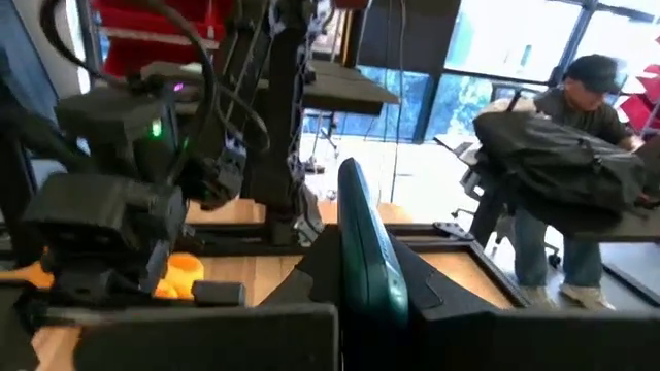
The thin dark slab near x=360, y=247 appears at a camera distance of 0.078 meters.
Between point x=512, y=243 and point x=465, y=266, the one closer to the camera is point x=465, y=266.
Between point x=582, y=223 and point x=340, y=75, the lens is nearest to point x=582, y=223.
Along the camera's viewing axis, point x=635, y=234 is 0.895 meters out.
Looking through the camera, point x=69, y=88 is about 2.559 meters away.
